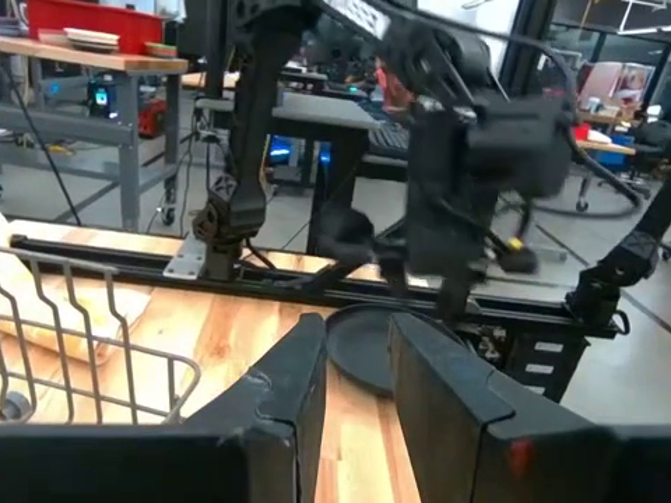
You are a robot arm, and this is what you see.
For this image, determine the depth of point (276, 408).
6.1 centimeters
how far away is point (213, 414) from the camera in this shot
6.1 centimeters
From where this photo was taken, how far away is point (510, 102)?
36.0 centimeters
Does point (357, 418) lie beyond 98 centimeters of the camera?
no
